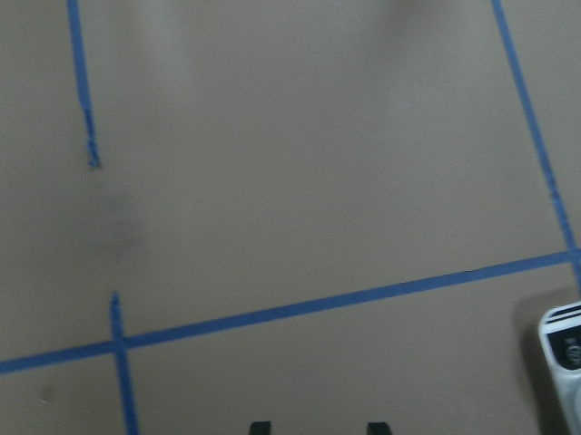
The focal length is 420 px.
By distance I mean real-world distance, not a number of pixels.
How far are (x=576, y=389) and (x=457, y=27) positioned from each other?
33.5 centimetres

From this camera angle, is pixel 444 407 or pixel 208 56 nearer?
pixel 444 407

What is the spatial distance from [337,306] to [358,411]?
3.36 inches

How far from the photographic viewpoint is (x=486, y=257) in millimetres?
371

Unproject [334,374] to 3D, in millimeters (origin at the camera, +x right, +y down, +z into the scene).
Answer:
(36, 127, 345)

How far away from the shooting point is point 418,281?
0.363 metres

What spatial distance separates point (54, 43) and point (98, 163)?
11.8 centimetres

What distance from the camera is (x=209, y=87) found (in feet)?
1.231

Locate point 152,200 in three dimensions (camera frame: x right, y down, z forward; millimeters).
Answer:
(-117, -16, 356)

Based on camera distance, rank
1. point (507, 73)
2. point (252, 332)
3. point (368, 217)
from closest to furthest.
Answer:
point (252, 332) → point (368, 217) → point (507, 73)

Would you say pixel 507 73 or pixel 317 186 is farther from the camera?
pixel 507 73

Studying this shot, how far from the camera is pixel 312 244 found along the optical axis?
1.183 feet

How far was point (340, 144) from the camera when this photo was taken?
0.377m

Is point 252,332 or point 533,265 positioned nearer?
point 252,332

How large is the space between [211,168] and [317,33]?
161 millimetres

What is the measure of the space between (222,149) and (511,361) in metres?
0.306

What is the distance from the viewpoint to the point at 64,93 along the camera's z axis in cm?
36.4

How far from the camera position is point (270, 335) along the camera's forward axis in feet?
1.136

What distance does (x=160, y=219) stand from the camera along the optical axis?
354 millimetres

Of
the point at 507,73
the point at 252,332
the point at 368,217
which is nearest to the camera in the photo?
the point at 252,332

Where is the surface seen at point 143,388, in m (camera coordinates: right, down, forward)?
(-0.116, 0.133, 0.332)

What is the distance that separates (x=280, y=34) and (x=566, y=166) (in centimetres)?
29.1

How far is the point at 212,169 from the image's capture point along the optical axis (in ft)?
1.195
